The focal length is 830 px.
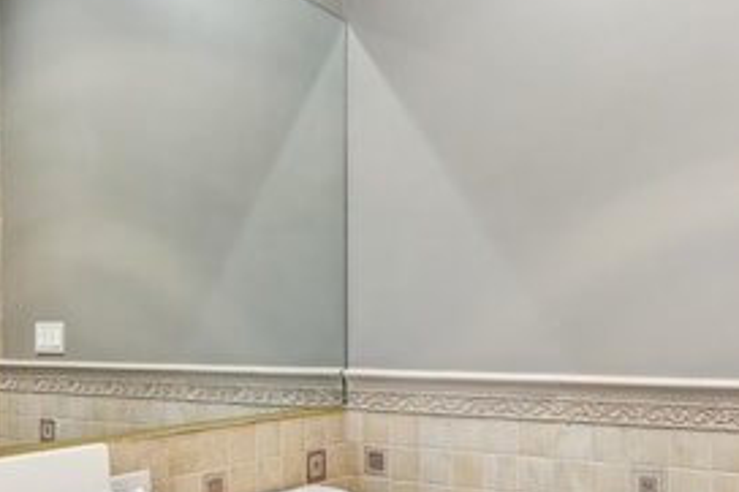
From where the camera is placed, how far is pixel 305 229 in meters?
2.25

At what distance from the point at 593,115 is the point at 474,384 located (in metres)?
0.71

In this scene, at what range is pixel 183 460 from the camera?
182 cm

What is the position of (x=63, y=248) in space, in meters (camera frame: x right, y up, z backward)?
(-0.59, -0.01, -1.67)

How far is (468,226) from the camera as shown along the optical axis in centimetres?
210

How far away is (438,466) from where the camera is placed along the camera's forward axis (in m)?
2.11

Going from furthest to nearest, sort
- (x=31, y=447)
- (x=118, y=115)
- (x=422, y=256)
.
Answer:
(x=422, y=256) > (x=118, y=115) > (x=31, y=447)

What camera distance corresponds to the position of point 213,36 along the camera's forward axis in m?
2.09

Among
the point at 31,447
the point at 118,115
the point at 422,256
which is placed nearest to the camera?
the point at 31,447

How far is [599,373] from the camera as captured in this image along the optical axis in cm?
188

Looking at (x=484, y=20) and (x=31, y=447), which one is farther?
(x=484, y=20)

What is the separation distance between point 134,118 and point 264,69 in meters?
0.45

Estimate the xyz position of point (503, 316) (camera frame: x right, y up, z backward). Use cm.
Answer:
(34, -18, -203)

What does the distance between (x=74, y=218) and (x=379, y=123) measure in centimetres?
89

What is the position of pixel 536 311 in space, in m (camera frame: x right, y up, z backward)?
(0.41, -0.16, -1.98)

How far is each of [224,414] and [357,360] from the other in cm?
44

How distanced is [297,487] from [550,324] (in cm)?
76

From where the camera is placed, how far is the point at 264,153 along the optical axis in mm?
2196

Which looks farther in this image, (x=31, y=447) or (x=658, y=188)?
(x=658, y=188)

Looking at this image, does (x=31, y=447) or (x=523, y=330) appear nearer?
(x=31, y=447)

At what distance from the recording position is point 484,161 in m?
2.09

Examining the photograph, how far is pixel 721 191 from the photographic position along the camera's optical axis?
177 centimetres

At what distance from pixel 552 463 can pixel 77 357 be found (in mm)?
1085
